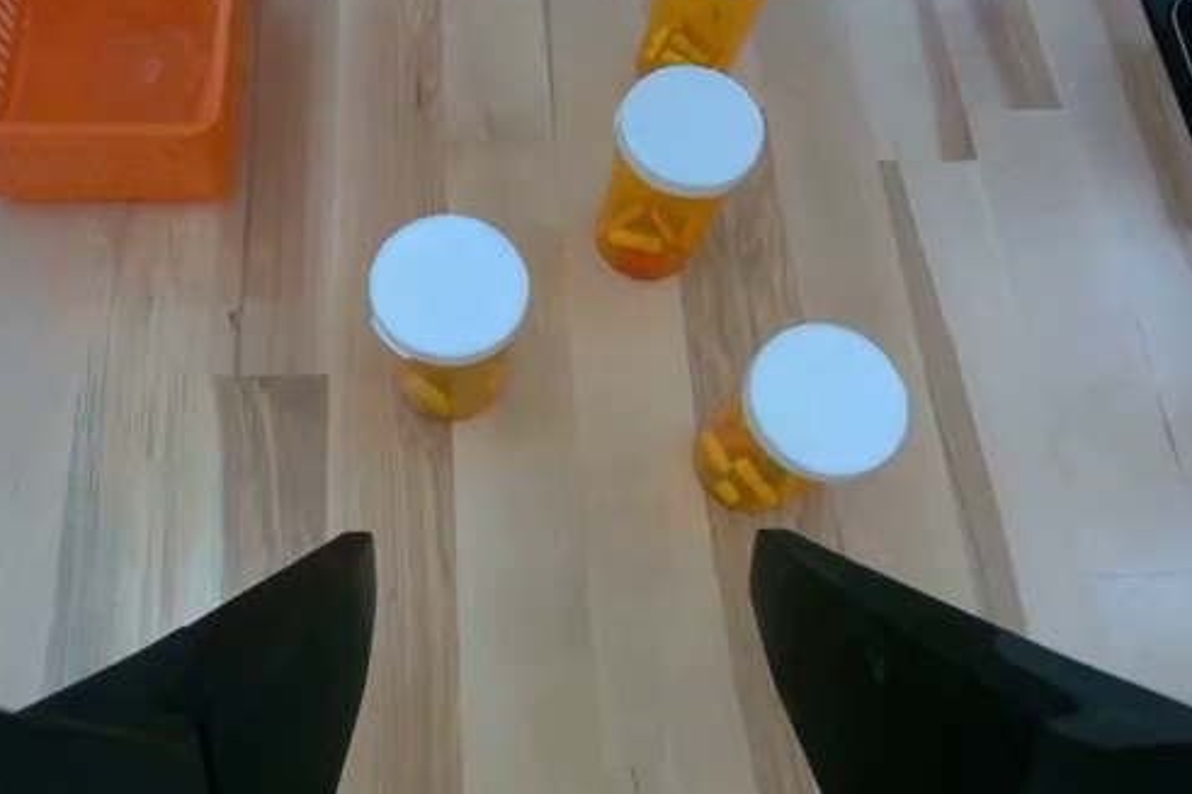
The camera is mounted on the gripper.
**Question:** which of the stray bottle @ (685, 120) and the orange basket @ (54, 86) does the camera see from farther away
**Answer:** the orange basket

**Question:** Not the length, the width: how wide is the round white cap @ (826, 401)?
**Answer:** approx. 1.7 inches

